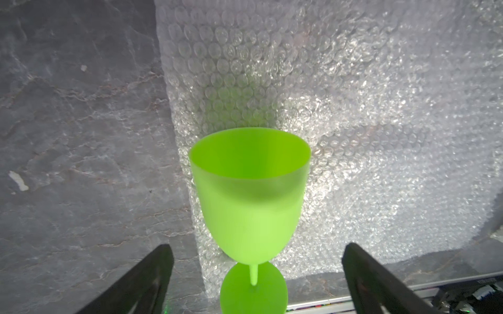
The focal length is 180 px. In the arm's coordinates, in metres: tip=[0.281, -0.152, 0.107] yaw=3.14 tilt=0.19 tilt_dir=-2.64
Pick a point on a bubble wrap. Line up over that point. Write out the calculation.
Bubble wrap: pixel (376, 77)
Spot straight below the gripper: (250, 235)
Gap right in the picture ~ 0.129 m
Gap up in the picture ~ 0.083 m
Picture right, in the arm's axes = (cos(yaw), sin(yaw)) = (cos(3.14), sin(3.14)) = (-1.000, 0.002)
Picture up, in the arm's axes = (-sin(yaw), cos(yaw)) = (-0.002, -1.000)
Move = gap right * picture right + gap up * picture up = 0.129 * (-1.000, 0.002) + 0.083 * (-0.002, -1.000) = (-0.129, -0.083) m
Goal = tip + move = (0.281, -0.152) + (-0.129, -0.083) = (0.152, -0.235) m
Length of the move = sqrt((-0.129)**2 + (-0.083)**2) = 0.153 m
Lined up before the move (within 0.02 m)? 0.153 >= 0.02, so no
